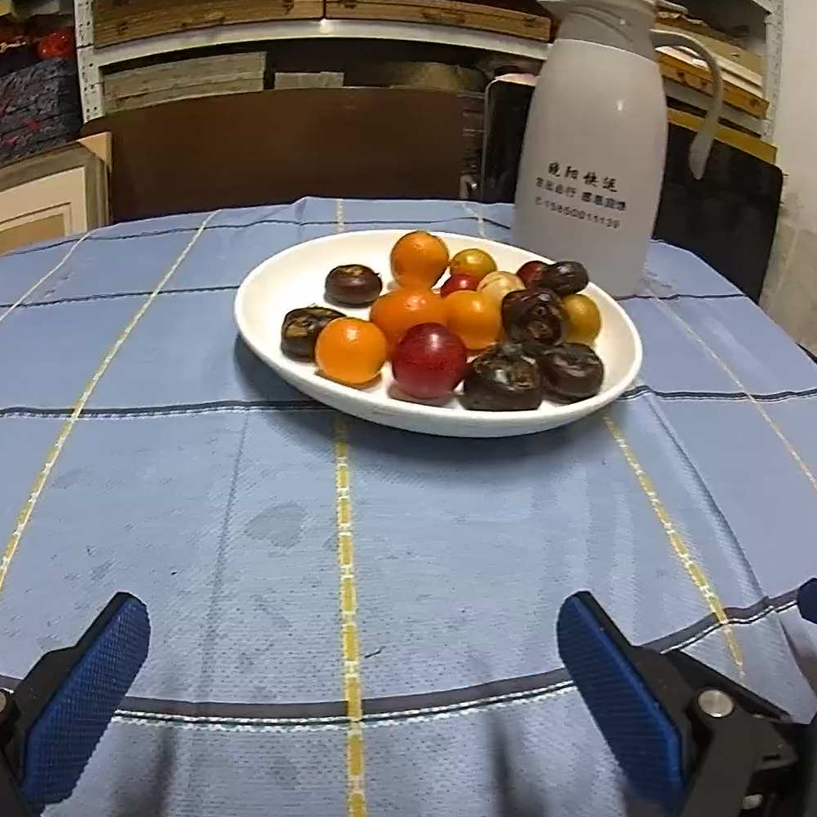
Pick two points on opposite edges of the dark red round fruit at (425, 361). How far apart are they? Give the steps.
True span ≈ 3.8 cm
Edge pixels: (390, 360), (465, 364)
Span in pixels = sqrt((465 - 390)^2 + (364 - 360)^2) = 75 px
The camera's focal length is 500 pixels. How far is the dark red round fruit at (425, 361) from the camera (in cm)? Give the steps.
Distance = focal length * true span / span in pixels = 500 * 3.8 / 75 = 25.3 cm
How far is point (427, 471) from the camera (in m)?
0.235
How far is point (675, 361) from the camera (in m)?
0.324
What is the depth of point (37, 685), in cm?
7.1
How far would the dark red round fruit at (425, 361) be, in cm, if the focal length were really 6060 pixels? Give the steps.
Distance = focal length * true span / span in pixels = 6060 * 3.8 / 75 = 307.0 cm
